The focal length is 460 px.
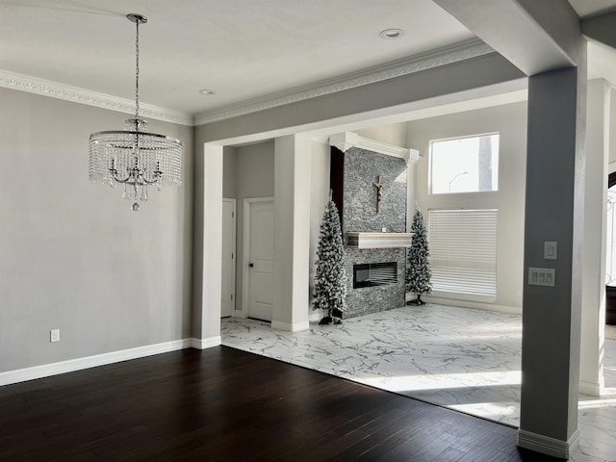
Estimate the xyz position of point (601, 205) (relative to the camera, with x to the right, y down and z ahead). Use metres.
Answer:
(2.61, -0.23, 4.09)

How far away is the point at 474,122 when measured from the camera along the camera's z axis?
881 cm

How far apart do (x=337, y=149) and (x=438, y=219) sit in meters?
3.02

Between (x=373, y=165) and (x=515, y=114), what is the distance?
2726mm

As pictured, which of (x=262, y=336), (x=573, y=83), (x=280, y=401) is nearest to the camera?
(x=573, y=83)

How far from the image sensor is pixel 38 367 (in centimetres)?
451

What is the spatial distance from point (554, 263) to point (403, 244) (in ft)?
18.9

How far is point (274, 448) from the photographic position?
3.13 meters

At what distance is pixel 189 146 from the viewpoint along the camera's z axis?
5766 millimetres

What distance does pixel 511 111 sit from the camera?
8.32m

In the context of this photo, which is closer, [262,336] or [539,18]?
[539,18]

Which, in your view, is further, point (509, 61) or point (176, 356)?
point (176, 356)

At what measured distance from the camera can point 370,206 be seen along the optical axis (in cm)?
816

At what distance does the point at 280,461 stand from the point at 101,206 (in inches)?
132

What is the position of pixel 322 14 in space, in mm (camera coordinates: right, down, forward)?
(96, -1391, 2953)

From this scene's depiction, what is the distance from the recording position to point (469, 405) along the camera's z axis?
3895 mm

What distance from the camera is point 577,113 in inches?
116

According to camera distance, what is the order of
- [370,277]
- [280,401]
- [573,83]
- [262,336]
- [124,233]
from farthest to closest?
[370,277], [262,336], [124,233], [280,401], [573,83]

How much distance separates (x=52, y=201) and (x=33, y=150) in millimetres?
515

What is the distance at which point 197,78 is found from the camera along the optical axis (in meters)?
4.29

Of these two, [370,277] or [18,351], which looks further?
[370,277]

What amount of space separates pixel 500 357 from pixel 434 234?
13.8ft

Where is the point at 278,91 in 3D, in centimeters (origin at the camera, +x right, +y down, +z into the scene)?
(-30, -141, 464)
